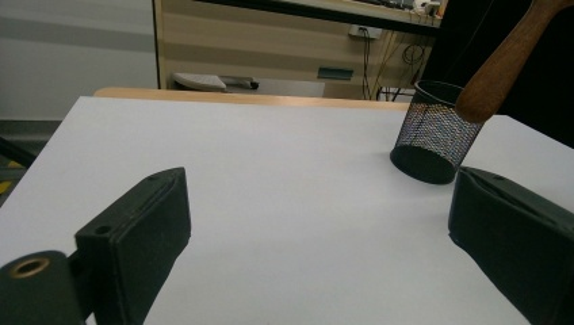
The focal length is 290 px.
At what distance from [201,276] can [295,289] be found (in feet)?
0.21

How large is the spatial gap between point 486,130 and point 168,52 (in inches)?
50.07

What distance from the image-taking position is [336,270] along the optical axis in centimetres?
21.8

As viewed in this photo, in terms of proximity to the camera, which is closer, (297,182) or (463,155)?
(297,182)

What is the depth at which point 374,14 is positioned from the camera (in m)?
1.42

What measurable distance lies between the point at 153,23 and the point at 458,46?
4.322 ft

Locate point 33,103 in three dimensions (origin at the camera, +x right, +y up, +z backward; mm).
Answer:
(-1058, 244, -1216)

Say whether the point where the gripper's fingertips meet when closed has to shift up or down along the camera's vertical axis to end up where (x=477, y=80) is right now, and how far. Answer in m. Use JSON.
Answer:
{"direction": "up", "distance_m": 0.075}

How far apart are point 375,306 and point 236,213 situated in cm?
12.8

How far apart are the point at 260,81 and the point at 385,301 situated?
212.3cm

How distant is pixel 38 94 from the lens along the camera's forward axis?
1.20 meters

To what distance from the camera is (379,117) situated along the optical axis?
50.5 cm

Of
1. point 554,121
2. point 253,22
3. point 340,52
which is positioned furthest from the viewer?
point 340,52

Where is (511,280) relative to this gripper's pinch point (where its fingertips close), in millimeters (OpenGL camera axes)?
(45, -23, 40)

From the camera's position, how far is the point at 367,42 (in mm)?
1563

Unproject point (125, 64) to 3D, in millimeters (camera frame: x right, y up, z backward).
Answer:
(-689, 418, -1247)

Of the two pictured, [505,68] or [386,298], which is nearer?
[386,298]

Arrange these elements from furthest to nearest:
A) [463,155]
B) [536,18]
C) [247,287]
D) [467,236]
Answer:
1. [463,155]
2. [536,18]
3. [247,287]
4. [467,236]

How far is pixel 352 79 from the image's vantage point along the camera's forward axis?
166.4 cm

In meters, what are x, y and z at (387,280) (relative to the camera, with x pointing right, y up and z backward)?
(0.076, -0.089, -0.217)

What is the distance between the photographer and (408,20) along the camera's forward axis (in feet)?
4.75

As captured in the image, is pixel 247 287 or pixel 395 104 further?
pixel 395 104

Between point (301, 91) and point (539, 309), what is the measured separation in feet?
6.72

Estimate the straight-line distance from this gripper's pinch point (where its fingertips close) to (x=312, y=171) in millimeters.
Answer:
213

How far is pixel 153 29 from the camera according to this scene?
121.1cm

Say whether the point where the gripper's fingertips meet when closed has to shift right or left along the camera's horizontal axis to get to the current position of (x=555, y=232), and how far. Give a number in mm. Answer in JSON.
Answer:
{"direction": "right", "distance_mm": 46}

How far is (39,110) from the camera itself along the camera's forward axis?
123.6 cm
